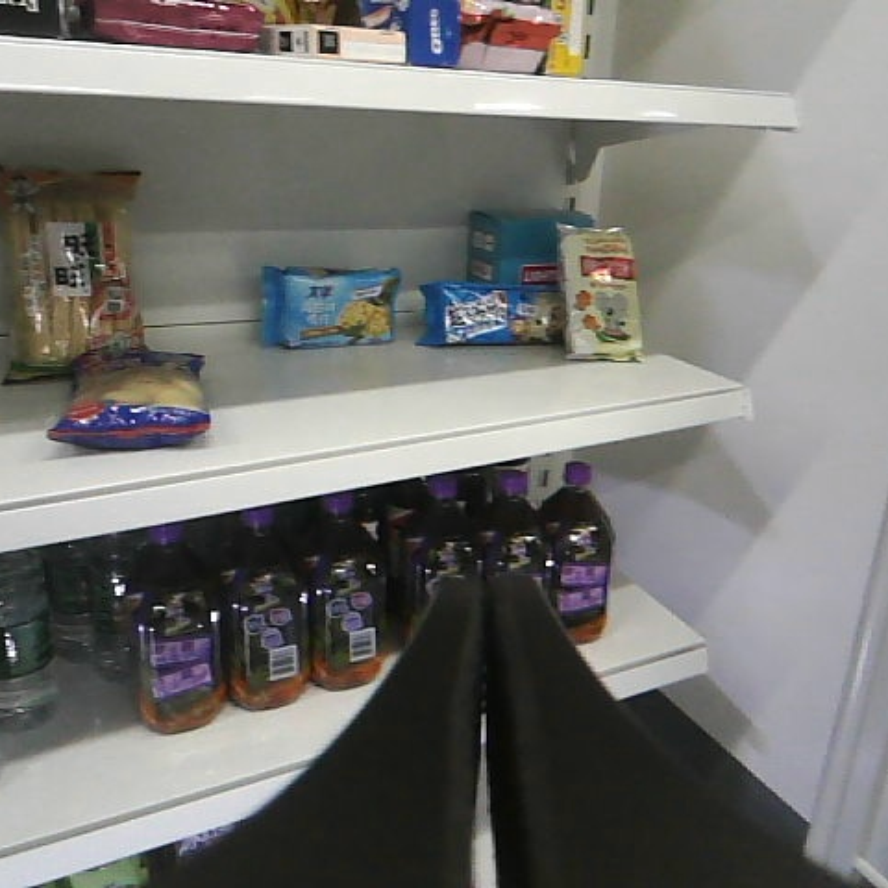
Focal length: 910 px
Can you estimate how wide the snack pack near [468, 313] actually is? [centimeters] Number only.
6.9

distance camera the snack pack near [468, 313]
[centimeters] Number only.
105.1

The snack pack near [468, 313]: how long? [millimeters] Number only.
168

